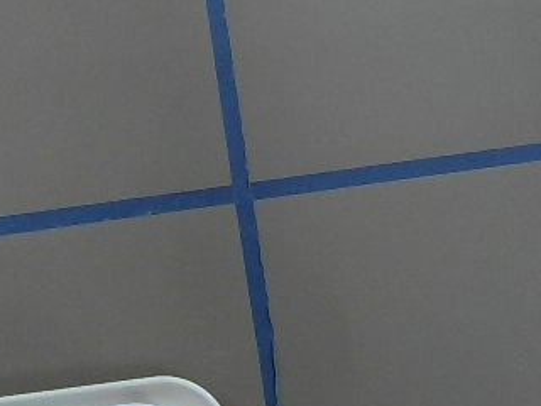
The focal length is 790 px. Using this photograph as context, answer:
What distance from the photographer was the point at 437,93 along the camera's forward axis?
436 millimetres

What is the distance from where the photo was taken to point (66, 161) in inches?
16.19

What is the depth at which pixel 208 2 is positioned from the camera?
0.43m

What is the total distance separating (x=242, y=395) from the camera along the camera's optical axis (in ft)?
1.31

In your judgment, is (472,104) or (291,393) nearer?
(291,393)

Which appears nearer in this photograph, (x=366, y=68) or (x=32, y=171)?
(x=32, y=171)

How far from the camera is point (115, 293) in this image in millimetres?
402

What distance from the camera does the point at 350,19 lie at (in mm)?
439

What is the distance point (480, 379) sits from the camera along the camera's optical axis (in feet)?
1.35

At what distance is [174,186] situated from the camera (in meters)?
0.41

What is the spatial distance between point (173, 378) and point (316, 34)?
200 mm

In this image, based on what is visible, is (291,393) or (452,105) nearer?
(291,393)

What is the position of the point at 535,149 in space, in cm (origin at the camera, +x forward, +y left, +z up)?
(43.6, -14.7, 3.0)

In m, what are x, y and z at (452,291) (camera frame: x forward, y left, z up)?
(0.418, -0.096, -0.047)

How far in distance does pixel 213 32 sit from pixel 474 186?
166 millimetres

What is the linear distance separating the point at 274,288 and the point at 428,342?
0.278ft

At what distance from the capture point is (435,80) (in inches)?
17.23

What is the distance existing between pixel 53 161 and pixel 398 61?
0.20 m

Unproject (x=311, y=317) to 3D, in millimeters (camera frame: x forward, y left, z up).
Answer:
(409, -21, -59)

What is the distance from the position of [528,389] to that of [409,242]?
0.10m
